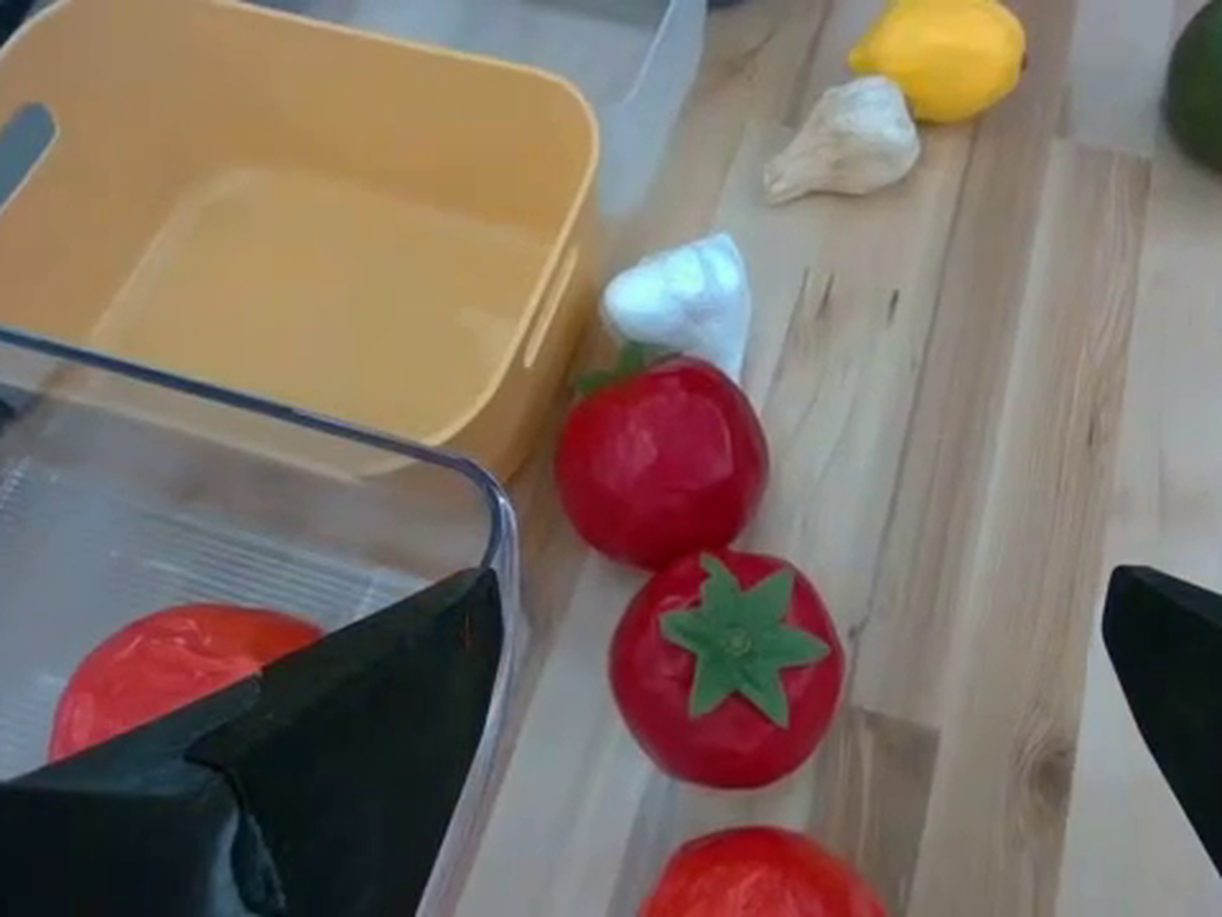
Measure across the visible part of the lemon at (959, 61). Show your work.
Real size ≈ 7.1 cm
Edges: (849, 61), (1022, 61)
Apparent size = 1022 - 849 = 173 px
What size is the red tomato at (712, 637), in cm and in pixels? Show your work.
Real size ≈ 6.3 cm
Edges: (675, 563), (781, 775)
Apparent size = √((781 - 675)² + (775 - 563)²) = 237 px
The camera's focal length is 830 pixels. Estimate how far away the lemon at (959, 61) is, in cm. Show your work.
Distance = focal length · real size / apparent size = 830 · 7.1 / 173 = 34.1 cm
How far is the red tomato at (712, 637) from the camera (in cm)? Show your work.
Distance = focal length · real size / apparent size = 830 · 6.3 / 237 = 22.1 cm
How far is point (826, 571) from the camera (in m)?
0.290
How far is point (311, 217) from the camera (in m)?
0.338
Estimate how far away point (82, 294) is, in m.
0.306
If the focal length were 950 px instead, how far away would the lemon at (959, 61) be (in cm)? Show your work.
Distance = focal length · real size / apparent size = 950 · 7.1 / 173 = 39.0 cm
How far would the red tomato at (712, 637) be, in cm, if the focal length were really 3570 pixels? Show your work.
Distance = focal length · real size / apparent size = 3570 · 6.3 / 237 = 94.9 cm
